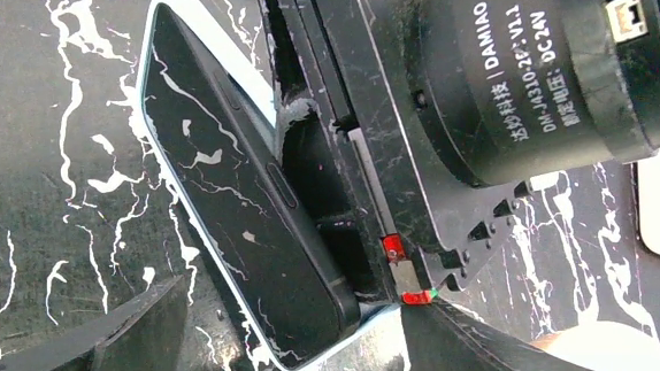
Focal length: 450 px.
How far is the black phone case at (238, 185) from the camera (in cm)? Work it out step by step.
Actual span ≈ 13.7 cm
Edge pixels: (155, 19), (322, 353)
Span in the image = √((322 − 155)² + (353 − 19)²) = 373 px
Depth = focal length × actual span / span in the image = 450 × 13.7 / 373 = 16.5 cm
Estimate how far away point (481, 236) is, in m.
0.12
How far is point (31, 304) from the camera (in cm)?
18.8
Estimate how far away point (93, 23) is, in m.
0.23
